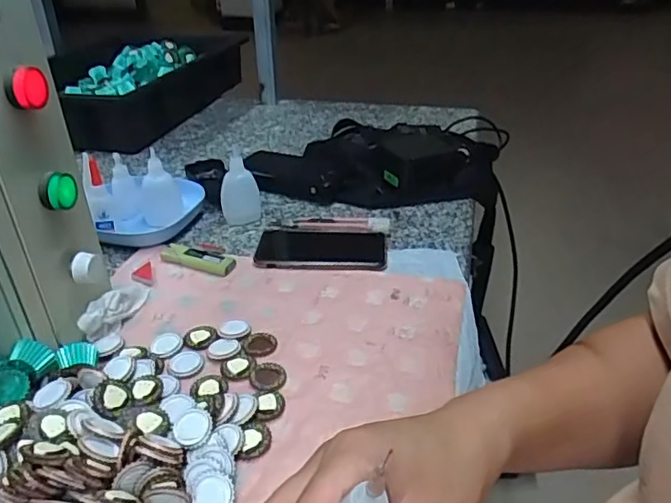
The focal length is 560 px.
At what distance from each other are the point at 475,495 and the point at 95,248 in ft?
1.167

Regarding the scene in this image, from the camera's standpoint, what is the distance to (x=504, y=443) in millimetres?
282

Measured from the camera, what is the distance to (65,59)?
1100mm

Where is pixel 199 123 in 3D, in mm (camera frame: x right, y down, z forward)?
(-243, -229, 996)

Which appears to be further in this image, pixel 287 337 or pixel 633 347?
pixel 287 337

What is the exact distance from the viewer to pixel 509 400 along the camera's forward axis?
307 mm

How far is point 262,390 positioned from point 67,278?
0.609 ft

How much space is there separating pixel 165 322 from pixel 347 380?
183mm

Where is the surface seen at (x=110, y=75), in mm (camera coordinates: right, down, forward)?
(-444, -347, 1092)

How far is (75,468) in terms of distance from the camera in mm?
332

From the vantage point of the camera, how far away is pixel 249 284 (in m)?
0.566

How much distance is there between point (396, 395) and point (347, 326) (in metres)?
0.092

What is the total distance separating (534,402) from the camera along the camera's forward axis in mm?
312

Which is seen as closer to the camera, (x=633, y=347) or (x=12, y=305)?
(x=633, y=347)

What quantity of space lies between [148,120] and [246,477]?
71.5 cm

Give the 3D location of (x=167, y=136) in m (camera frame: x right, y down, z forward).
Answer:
(-0.283, -0.193, 0.936)

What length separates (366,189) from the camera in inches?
28.70

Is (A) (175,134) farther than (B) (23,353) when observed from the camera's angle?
Yes

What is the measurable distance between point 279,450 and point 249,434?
2.4cm

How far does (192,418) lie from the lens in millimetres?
389

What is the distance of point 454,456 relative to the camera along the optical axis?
0.262 metres

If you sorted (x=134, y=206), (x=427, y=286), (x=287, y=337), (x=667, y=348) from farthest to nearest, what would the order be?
(x=134, y=206) > (x=427, y=286) > (x=287, y=337) > (x=667, y=348)

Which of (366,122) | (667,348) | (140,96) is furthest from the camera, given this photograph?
(366,122)
